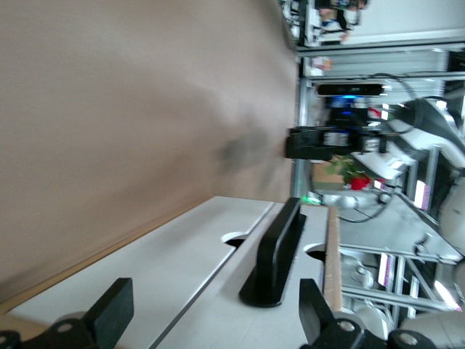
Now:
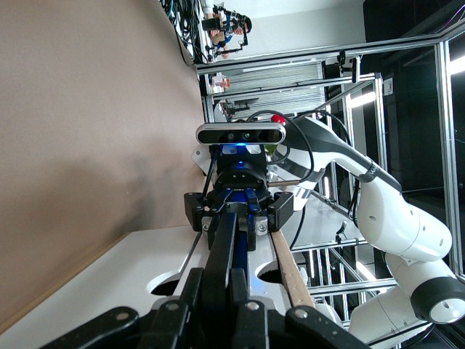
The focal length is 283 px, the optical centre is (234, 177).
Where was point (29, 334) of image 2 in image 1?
[148, 245]
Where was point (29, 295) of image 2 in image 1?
[147, 222]
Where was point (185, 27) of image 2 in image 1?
[293, 9]
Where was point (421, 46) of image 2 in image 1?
out of view
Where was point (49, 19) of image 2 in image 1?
[185, 22]
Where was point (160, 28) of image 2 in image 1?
[268, 14]
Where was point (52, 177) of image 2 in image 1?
[170, 144]
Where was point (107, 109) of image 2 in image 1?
[213, 93]
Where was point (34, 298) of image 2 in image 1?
[149, 225]
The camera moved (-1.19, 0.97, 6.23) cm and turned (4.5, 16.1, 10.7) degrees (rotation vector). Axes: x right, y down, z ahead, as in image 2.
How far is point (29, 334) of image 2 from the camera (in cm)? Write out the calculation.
In image 1: (148, 245)
Lens distortion: small
Without the rotation = (148, 245) rotated by (-4.5, -16.1, -10.7) degrees = (67, 306)
Parallax in x = 67 - 29 = 38 px
Pixels from centre = 67 - 234 = -167 px
Depth = (focal length · move right - pixels from centre · move ahead) / parallax = (283 · (-1.19) - (-167) · 6.23) / 38 = (-336.77 - (-1040.41)) / 38 = 703.64 / 38 = 18.5 cm
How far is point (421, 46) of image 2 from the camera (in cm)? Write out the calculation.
In image 1: out of view, so can't triangulate
Depth ≈ 127.8 cm
